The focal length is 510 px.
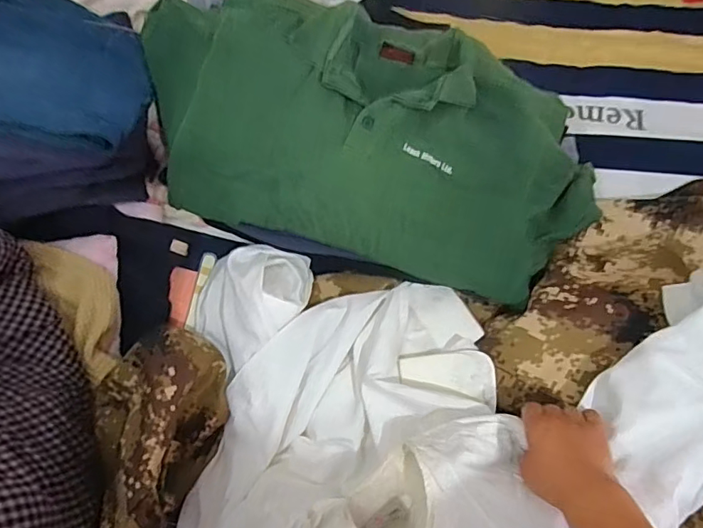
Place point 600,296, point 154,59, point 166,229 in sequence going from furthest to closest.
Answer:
point 166,229
point 154,59
point 600,296

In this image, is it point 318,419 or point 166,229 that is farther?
point 166,229

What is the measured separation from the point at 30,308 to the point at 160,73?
363 millimetres

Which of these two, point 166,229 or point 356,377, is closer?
point 356,377

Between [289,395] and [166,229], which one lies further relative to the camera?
[166,229]

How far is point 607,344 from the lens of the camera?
62.2cm

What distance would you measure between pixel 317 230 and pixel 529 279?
11.69 inches

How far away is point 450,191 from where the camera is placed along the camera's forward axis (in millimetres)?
693

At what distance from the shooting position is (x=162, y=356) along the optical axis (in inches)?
25.93

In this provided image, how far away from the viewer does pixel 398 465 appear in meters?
0.596

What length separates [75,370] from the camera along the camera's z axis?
690mm

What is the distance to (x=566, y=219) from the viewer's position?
758 mm

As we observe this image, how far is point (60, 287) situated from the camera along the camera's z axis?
2.373ft

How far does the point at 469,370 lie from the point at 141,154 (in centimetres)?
54.1

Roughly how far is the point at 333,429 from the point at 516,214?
38.4cm

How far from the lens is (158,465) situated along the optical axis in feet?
1.966

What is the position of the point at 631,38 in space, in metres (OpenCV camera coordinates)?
(0.527, -0.423, 0.953)

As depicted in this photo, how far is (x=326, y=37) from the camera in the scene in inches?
28.65

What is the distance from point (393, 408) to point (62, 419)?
413mm

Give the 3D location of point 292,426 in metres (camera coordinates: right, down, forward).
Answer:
(-0.081, 0.229, 0.707)

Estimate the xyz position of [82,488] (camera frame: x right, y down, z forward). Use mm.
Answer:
(-332, 279, 634)

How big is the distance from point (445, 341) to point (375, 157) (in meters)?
0.272

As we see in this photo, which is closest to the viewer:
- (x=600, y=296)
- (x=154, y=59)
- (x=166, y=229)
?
(x=600, y=296)
